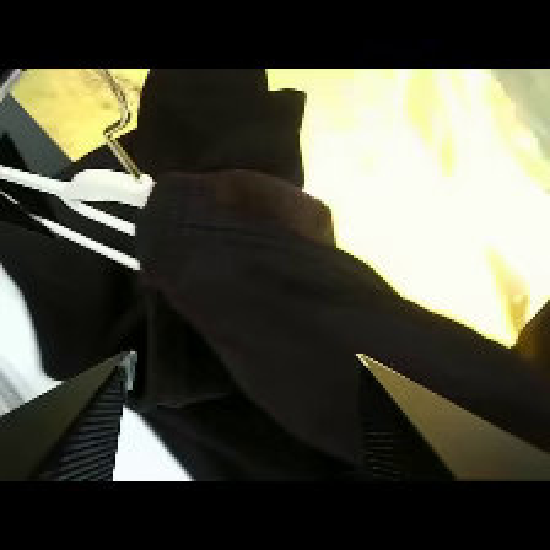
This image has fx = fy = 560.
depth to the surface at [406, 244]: 50.9 cm
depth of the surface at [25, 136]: 58.5 cm
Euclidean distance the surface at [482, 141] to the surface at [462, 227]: 8.1 cm
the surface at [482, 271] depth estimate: 49.2 cm
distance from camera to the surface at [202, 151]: 52.9 cm
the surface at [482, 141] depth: 50.8 cm
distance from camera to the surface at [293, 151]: 52.7 cm
